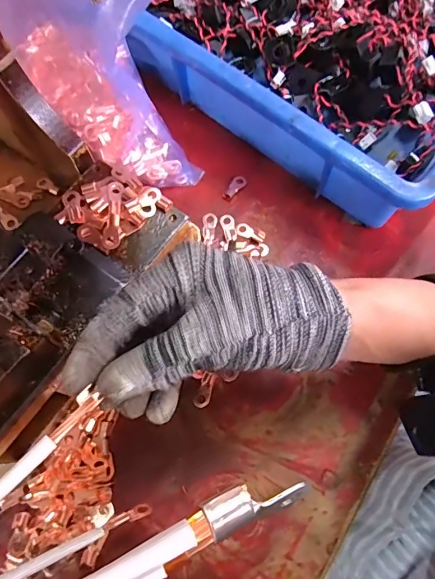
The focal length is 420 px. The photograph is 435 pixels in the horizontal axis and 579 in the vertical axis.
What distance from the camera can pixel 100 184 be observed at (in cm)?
28.7

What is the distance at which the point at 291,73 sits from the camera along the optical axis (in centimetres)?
37.6

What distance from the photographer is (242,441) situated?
0.950ft

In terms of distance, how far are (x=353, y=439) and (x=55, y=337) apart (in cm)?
20.5

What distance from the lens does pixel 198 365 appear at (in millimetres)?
188

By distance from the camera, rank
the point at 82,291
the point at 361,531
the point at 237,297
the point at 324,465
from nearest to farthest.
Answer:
the point at 237,297, the point at 82,291, the point at 324,465, the point at 361,531

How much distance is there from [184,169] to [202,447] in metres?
0.225

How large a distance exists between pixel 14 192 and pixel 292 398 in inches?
10.77

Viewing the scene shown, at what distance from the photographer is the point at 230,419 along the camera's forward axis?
0.295 metres

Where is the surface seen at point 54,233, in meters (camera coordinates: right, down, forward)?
(-0.104, -0.036, 0.269)

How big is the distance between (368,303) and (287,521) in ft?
0.526

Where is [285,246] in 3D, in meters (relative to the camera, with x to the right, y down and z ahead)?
(0.055, -0.035, 0.339)

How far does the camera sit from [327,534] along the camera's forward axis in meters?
0.269

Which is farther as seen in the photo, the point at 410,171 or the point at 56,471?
the point at 410,171

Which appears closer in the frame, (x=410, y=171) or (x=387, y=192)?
(x=387, y=192)

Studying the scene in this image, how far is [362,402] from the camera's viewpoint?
0.999 feet

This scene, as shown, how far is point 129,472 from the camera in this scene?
28.3 cm

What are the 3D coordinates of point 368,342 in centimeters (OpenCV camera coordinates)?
(7.6, 2.7, 21.3)

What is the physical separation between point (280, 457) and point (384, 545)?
11.0 centimetres

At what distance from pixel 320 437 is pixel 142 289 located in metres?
0.171

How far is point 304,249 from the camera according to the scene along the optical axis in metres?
0.339

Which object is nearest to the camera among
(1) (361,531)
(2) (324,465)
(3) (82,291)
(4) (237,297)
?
(4) (237,297)

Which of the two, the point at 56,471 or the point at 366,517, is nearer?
the point at 56,471
